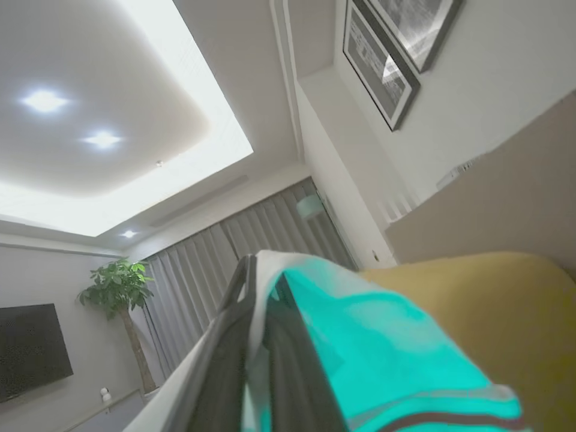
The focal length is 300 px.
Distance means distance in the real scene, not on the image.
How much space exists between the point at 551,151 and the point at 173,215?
13.668ft

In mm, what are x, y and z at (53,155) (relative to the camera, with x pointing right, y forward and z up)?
(-1975, 2326, 519)

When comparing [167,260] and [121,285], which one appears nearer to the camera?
[121,285]

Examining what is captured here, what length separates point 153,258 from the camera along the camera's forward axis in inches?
168.66

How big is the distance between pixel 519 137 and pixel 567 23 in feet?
1.154

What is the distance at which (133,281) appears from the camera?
3462 millimetres

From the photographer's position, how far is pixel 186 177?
351.1 cm

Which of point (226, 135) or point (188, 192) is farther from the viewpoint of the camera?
point (188, 192)

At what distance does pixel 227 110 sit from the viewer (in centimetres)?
280.0

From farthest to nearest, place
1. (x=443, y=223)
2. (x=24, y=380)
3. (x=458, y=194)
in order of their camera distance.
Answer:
1. (x=24, y=380)
2. (x=443, y=223)
3. (x=458, y=194)

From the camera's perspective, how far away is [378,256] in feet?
7.995

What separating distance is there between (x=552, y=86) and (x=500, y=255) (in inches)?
20.56

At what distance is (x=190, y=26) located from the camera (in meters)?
1.842

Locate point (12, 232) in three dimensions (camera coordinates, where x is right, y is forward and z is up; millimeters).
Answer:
(-2761, 2643, -152)

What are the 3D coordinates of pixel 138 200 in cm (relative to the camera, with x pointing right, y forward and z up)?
(-185.1, 351.8, 20.2)

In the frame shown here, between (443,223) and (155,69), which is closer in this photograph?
(443,223)

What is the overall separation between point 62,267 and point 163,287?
1389 mm

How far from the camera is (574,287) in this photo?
0.611m

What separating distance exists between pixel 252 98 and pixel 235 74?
34.4 centimetres

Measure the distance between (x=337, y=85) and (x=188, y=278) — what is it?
3.209 metres

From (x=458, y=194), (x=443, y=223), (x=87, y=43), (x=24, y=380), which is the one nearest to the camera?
(x=458, y=194)

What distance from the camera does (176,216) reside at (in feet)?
13.905

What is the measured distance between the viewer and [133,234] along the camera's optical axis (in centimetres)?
413.3
